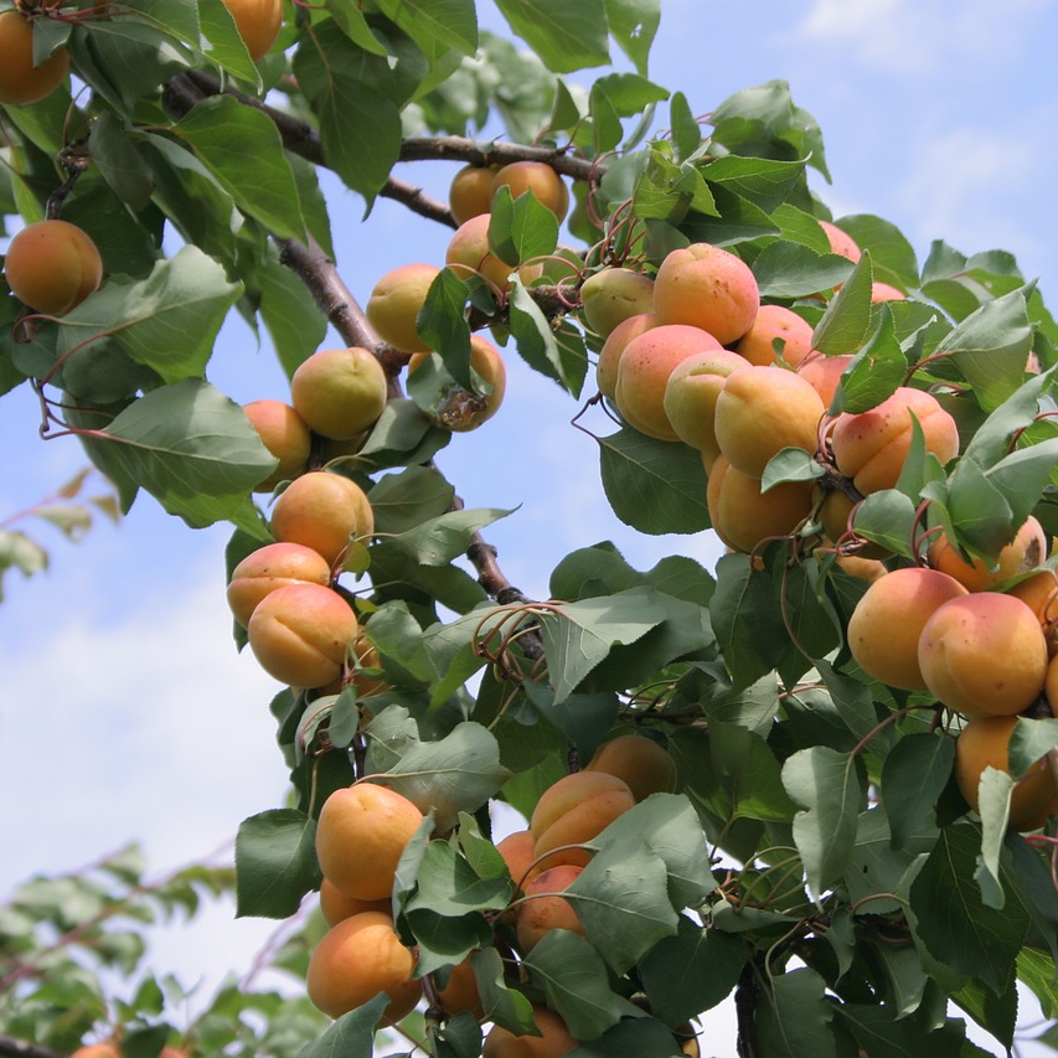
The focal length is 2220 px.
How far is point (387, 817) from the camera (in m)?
0.92
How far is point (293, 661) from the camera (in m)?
1.00
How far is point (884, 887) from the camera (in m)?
0.91
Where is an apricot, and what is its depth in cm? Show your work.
Pixel: (984, 655)
Edge pixels: (927, 622), (1041, 689)
Apparent span = √((1041 - 927)² + (689 - 622)²) = 132 px
Physical span ≈ 4.6 cm
Distance = focal length · physical span / apparent span = 2220 · 4.6 / 132 = 77.4 cm
